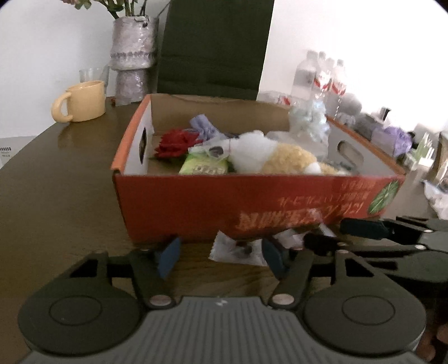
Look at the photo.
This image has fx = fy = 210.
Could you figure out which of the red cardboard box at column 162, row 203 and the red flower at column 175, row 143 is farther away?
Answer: The red flower.
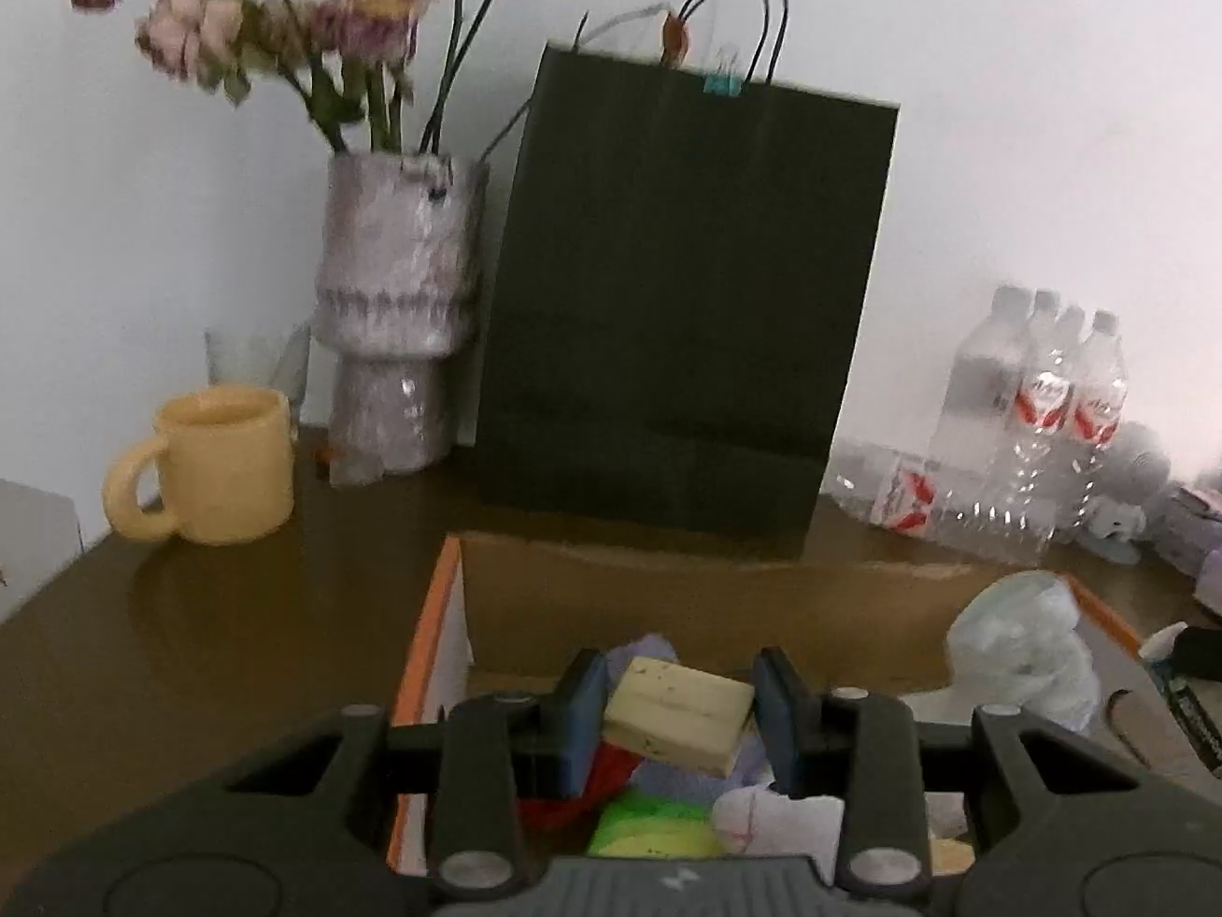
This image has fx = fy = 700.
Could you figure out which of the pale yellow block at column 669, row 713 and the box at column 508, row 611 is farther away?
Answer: The box.
